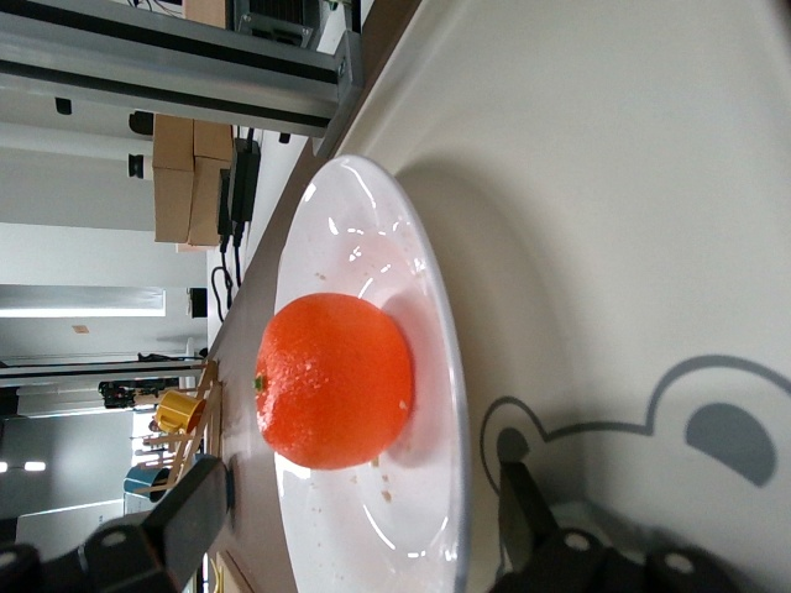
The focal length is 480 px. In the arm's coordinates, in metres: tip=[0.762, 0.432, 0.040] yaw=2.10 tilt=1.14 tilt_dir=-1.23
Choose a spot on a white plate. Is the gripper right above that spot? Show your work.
White plate: pixel (380, 525)
Going straight down, the gripper lands at: (453, 459)
Error right in the image ≈ -0.060 m
Error up in the image ≈ -0.046 m
Image right, in the arm's axes = (cos(yaw), sin(yaw)) = (cos(2.10), sin(2.10)) = (-0.505, 0.863)
Image up, in the arm's axes = (-sin(yaw), cos(yaw)) = (-0.863, -0.505)
Move = error right × image right + error up × image up = -0.060 × (-0.505, 0.863) + (-0.046) × (-0.863, -0.505) = (0.070, -0.029) m
New position = tip + move = (0.762, 0.432) + (0.070, -0.029) = (0.832, 0.403) m
Distance to move = √(0.070² + (-0.029)²) = 0.076 m
Lined up (within 0.02 m)? 0.076 ≥ 0.02, so no
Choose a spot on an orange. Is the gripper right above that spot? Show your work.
Orange: pixel (334, 367)
Going straight down, the gripper lands at: (453, 459)
Error right in the image ≈ -0.014 m
Error up in the image ≈ 0.035 m
Image right, in the arm's axes = (cos(yaw), sin(yaw)) = (cos(2.10), sin(2.10)) = (-0.505, 0.863)
Image up, in the arm's axes = (-sin(yaw), cos(yaw)) = (-0.863, -0.505)
Move = error right × image right + error up × image up = -0.014 × (-0.505, 0.863) + 0.035 × (-0.863, -0.505) = (-0.023, -0.030) m
New position = tip + move = (0.762, 0.432) + (-0.023, -0.030) = (0.739, 0.402) m
Distance to move = √((-0.023)² + (-0.030)²) = 0.038 m
Lined up (within 0.02 m)? 0.038 ≥ 0.02, so no
